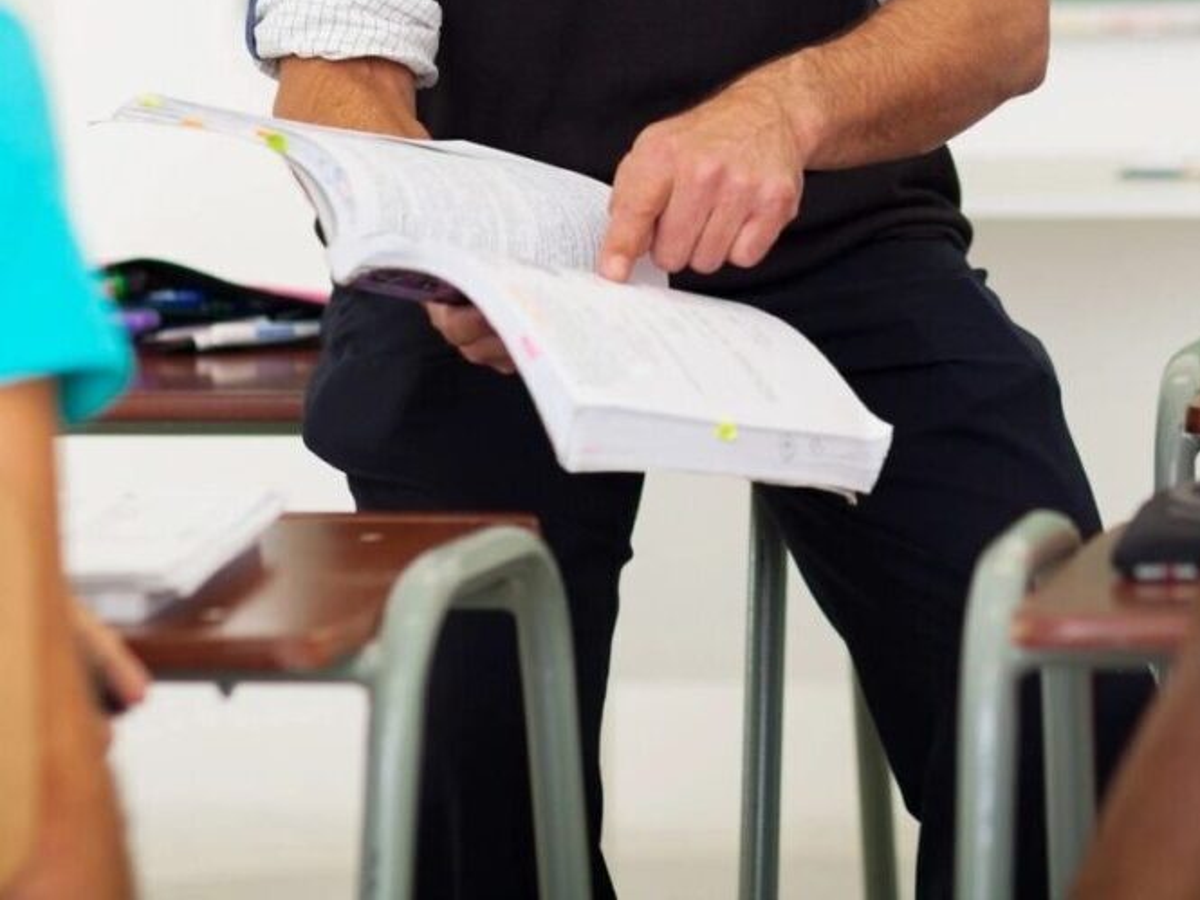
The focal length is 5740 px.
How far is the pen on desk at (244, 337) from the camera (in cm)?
364.0
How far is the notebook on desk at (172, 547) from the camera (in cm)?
283.0
